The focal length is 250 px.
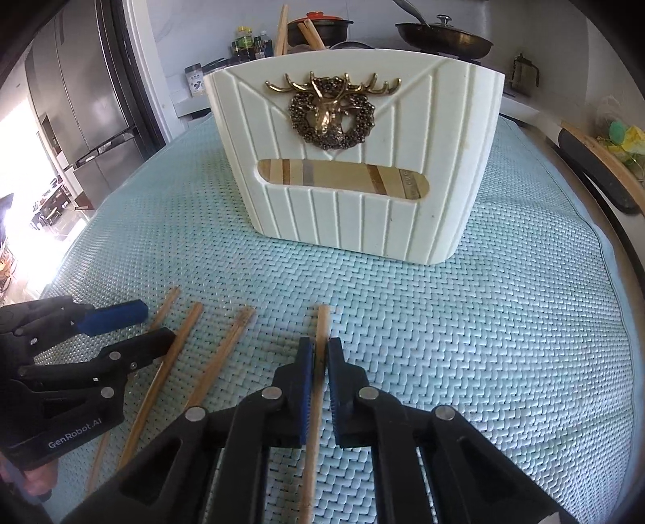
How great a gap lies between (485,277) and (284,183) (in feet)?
0.470

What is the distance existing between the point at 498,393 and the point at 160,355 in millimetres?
199

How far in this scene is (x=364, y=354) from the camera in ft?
0.405

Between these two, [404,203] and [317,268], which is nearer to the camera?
[404,203]

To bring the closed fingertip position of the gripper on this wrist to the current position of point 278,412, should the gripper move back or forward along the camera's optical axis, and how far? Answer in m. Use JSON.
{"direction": "back", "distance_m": 0.057}

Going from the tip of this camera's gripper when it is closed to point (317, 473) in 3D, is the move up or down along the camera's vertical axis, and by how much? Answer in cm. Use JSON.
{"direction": "down", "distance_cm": 5.4}

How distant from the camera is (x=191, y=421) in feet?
0.200

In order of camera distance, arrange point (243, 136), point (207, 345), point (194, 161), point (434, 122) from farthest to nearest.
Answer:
point (194, 161) > point (207, 345) > point (243, 136) > point (434, 122)

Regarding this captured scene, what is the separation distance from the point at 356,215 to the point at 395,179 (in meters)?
0.033

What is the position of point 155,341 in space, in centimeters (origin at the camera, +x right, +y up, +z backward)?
(-9.8, -3.7, -12.2)

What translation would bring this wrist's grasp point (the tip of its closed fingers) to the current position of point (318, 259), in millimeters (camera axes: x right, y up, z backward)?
(-1, 49, -34)

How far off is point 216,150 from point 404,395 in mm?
380

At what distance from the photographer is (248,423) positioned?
0.205ft

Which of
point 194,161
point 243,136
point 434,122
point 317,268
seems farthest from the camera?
point 194,161

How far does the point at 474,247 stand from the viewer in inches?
6.24

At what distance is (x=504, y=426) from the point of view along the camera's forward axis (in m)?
0.086

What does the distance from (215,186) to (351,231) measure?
0.595 ft

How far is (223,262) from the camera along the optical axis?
6.88 inches

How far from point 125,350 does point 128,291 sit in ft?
0.324

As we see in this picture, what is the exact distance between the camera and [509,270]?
0.141 metres

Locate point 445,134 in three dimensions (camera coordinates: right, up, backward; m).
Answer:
(0.052, 0.060, -0.079)

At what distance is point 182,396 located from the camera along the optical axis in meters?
0.116

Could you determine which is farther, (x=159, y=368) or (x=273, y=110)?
(x=159, y=368)

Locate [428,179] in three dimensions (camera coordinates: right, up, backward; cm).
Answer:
(5.1, 4.6, -10.0)

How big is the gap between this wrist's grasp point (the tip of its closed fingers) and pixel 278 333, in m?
0.025

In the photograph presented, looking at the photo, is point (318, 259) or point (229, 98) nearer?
point (229, 98)

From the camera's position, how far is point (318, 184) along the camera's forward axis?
5.00 inches
